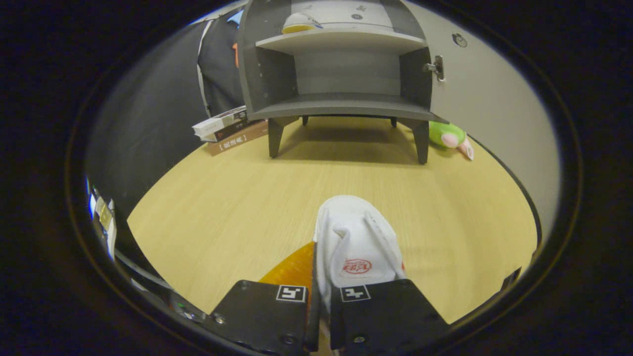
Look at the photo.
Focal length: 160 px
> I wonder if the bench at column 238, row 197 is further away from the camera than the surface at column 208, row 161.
No.
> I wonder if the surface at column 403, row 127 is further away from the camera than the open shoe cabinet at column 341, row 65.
Yes.
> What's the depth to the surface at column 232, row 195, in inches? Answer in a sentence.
From where the picture was taken, the surface at column 232, row 195 is about 10.6 inches away.
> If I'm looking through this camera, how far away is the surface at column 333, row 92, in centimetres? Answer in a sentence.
The distance between the lens and the surface at column 333, row 92 is 41.9 centimetres.
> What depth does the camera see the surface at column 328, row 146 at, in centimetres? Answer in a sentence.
The surface at column 328, row 146 has a depth from the camera of 39.6 centimetres.
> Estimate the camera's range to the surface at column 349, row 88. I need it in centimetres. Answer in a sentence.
Measured from the camera, the surface at column 349, row 88 is 41.2 centimetres away.
